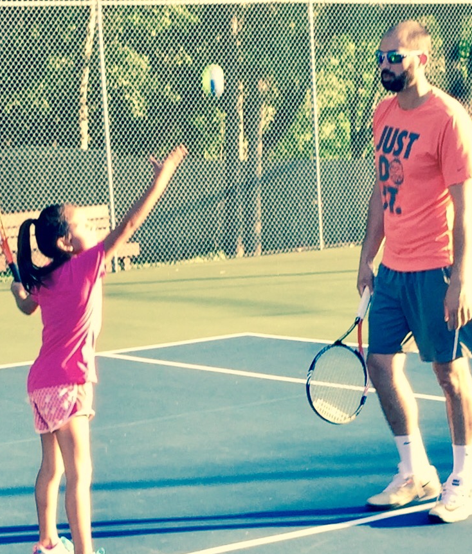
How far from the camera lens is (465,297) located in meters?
5.32

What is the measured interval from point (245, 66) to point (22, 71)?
118 inches

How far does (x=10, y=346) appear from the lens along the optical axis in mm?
11068

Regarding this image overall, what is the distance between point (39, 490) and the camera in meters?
5.04

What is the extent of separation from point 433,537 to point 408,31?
6.65ft

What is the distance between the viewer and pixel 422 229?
5.54 meters

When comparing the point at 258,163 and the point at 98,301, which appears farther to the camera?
the point at 258,163

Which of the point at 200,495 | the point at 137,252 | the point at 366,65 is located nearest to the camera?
the point at 200,495

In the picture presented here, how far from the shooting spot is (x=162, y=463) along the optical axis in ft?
22.2

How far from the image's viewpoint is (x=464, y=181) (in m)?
5.31

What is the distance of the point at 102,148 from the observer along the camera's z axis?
18.8 m

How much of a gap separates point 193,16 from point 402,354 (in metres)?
16.8

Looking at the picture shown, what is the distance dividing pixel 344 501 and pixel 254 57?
13.0 meters

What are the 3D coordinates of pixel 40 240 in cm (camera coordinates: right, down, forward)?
(-70, -13, 486)

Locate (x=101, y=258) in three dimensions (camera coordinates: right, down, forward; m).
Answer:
(-0.48, -0.07, 4.84)

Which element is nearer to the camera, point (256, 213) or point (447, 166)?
point (447, 166)

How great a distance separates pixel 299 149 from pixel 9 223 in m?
5.74

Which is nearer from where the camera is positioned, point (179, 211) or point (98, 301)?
point (98, 301)

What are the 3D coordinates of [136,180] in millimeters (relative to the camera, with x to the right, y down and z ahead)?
(-1269, -1220, 17272)

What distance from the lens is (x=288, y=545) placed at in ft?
17.3

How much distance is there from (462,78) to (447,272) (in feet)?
50.6

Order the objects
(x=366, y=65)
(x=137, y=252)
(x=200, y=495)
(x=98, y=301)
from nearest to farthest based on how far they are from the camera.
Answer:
(x=98, y=301)
(x=200, y=495)
(x=137, y=252)
(x=366, y=65)

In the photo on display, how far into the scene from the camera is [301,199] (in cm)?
1814
